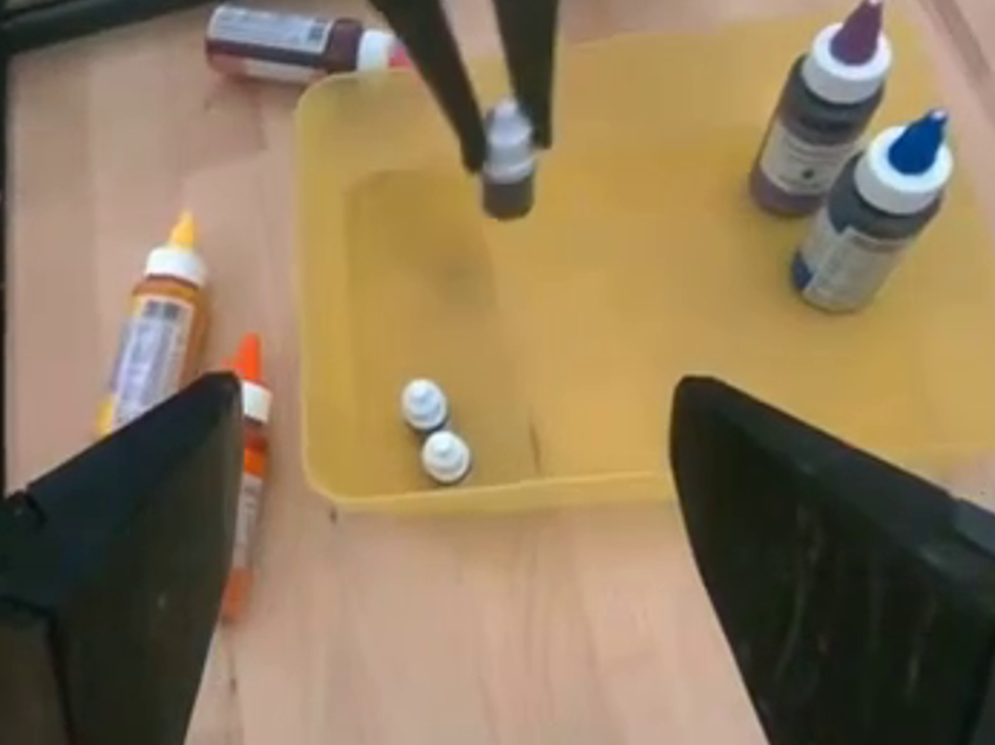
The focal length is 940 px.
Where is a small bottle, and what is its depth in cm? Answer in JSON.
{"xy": [162, 335], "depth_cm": 40.3}
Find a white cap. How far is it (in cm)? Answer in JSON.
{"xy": [444, 453], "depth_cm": 36.6}
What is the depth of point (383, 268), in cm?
43.5
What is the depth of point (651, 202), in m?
0.429
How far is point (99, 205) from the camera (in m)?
0.481
